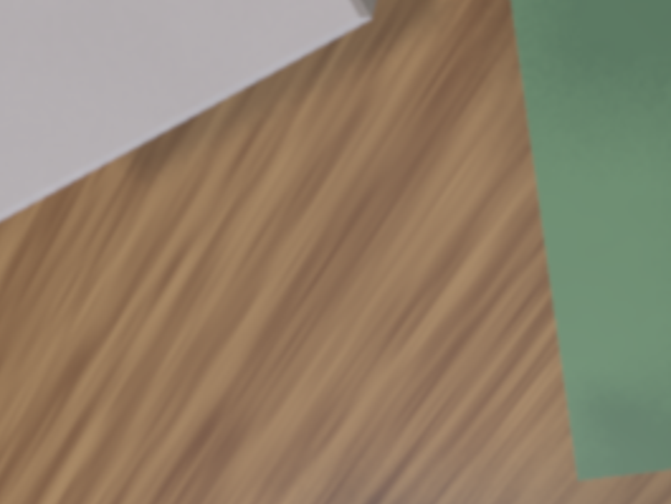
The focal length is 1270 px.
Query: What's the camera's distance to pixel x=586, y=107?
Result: Somewhere near 18 cm.
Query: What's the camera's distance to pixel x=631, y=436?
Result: Somewhere near 20 cm.
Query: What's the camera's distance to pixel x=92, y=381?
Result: Somewhere near 21 cm.
